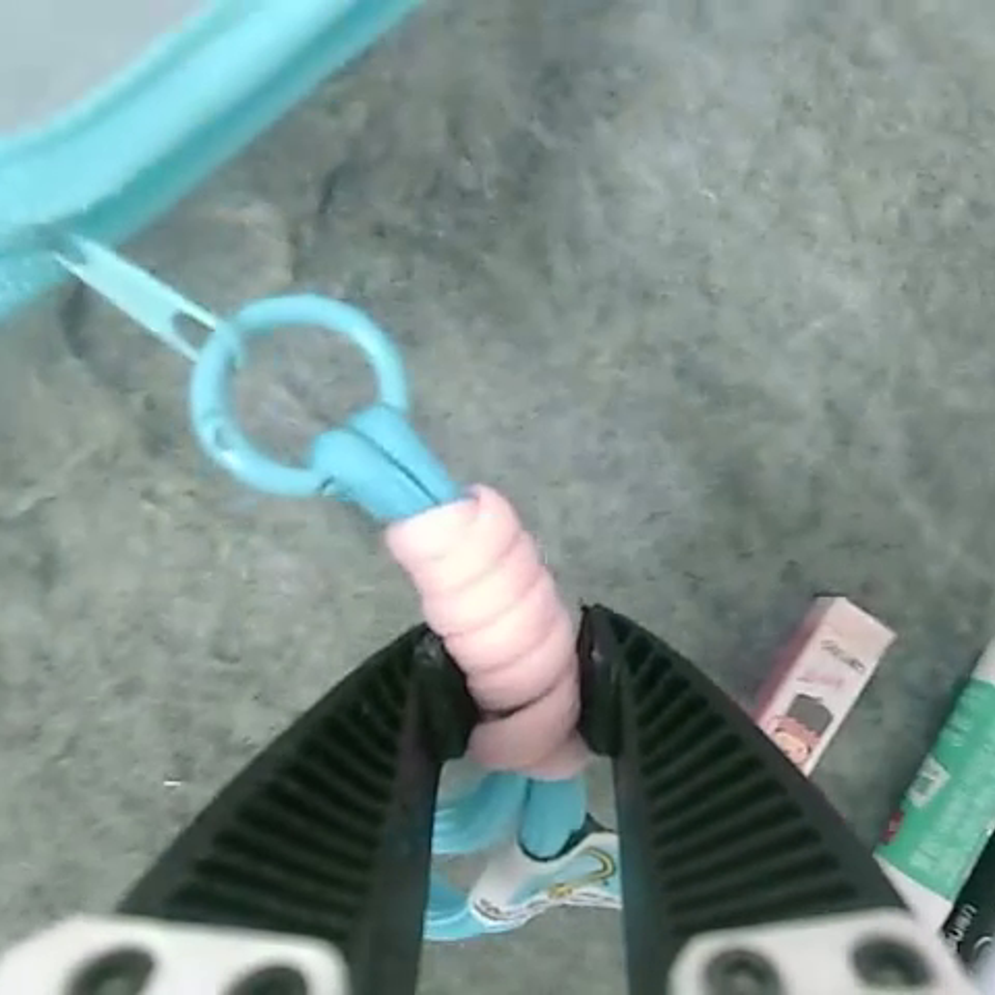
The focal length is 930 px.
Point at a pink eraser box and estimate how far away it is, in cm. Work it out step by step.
Pixel: (819, 674)
Opposite edges: (781, 656), (856, 704)
Apparent size = sqrt((856 - 781)**2 + (704 - 656)**2) = 89 px
Actual size ~ 2.0 cm
Distance = focal length * actual size / apparent size = 930 * 2.0 / 89 = 20.9 cm
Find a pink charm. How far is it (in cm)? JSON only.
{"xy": [488, 591], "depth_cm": 11.9}
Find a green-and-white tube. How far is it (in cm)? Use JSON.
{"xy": [964, 778], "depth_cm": 21.3}
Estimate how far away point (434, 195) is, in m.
0.207
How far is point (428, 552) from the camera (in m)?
0.117
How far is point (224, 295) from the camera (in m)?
0.199
